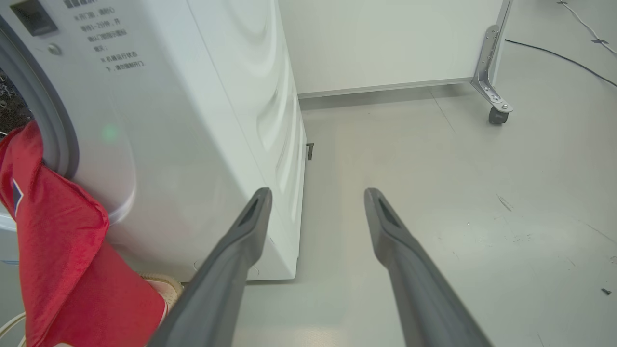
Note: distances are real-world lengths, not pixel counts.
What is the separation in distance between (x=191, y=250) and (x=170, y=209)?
11.0 centimetres

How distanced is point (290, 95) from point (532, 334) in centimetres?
67.5

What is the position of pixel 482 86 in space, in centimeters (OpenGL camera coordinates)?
(59.0, 34.2, -77.9)

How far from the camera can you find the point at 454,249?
495 millimetres

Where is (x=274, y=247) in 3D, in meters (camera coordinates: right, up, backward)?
(-0.051, -0.092, -0.371)

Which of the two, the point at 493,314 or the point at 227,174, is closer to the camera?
the point at 227,174

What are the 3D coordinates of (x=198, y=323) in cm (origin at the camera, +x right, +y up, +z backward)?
(-2.7, -3.4, -5.9)

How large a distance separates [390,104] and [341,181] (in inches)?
17.45

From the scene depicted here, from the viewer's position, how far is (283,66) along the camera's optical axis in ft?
1.811

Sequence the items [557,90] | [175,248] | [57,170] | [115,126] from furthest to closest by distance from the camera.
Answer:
[557,90]
[175,248]
[57,170]
[115,126]

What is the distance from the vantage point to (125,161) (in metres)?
0.263

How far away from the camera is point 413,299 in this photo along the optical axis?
0.212 feet

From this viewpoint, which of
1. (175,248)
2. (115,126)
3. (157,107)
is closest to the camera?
(157,107)

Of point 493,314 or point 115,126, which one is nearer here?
point 115,126

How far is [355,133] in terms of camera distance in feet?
2.700

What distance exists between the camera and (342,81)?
826 mm

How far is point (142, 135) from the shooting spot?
0.214m

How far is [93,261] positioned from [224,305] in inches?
13.98

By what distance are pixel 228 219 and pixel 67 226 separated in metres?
0.196

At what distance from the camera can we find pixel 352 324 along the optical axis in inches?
16.70

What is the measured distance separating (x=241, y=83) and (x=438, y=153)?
617mm

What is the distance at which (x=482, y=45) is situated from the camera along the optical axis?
28.20 inches

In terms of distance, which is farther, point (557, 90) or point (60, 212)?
point (557, 90)
